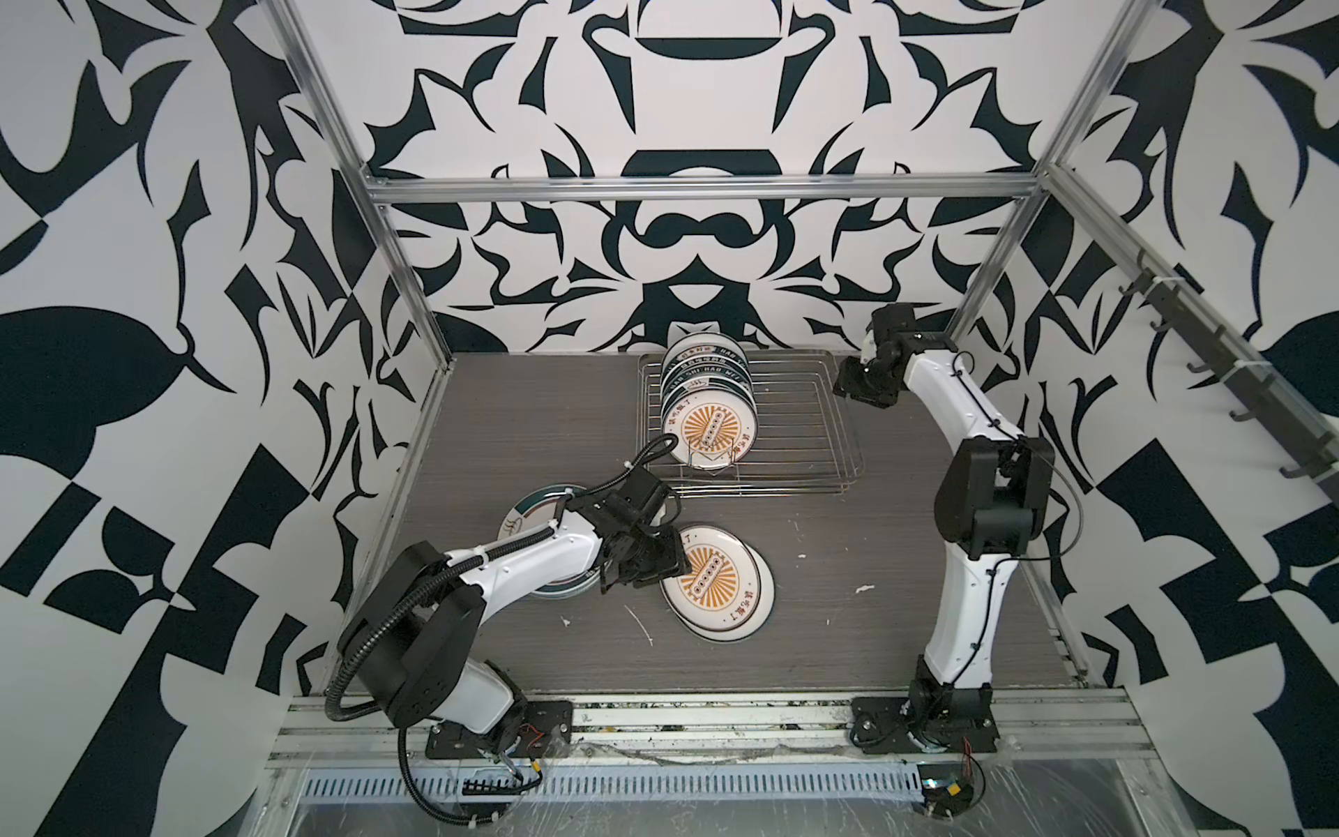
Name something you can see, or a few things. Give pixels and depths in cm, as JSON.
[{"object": "aluminium base rail", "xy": [1104, 730], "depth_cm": 77.4}]
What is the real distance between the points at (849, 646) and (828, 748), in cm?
14.8
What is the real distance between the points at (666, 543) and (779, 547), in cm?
25.7
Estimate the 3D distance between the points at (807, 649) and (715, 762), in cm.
21.2
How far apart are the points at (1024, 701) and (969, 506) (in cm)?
45.4
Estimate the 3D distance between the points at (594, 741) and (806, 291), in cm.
92.8
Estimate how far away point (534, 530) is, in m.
0.562
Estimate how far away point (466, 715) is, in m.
0.586
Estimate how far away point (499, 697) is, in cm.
62.5
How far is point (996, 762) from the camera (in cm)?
72.4
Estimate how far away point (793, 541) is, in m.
0.944
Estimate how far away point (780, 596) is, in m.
0.877
